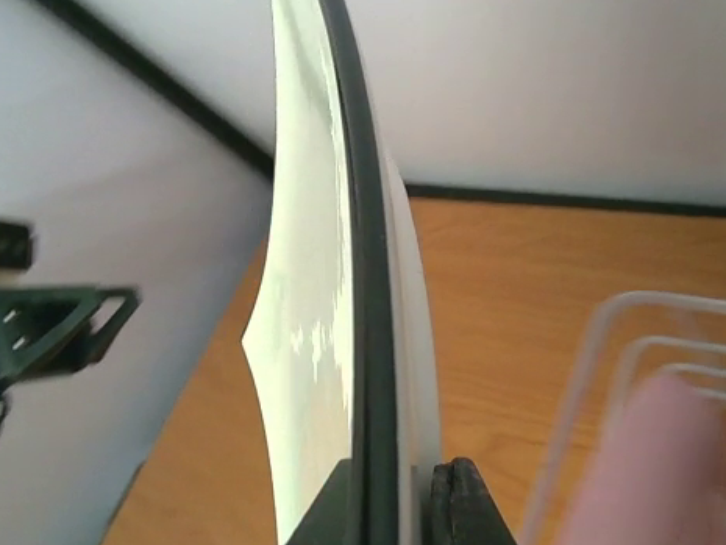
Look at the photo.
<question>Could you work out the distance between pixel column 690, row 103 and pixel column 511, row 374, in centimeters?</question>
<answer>21.9</answer>
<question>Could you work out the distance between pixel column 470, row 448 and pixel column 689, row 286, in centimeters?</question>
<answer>18.8</answer>
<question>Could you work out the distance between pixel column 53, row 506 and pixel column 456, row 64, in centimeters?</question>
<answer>67.2</answer>
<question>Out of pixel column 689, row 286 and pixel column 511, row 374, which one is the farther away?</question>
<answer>pixel column 511, row 374</answer>
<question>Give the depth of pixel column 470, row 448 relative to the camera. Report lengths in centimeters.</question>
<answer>44.1</answer>
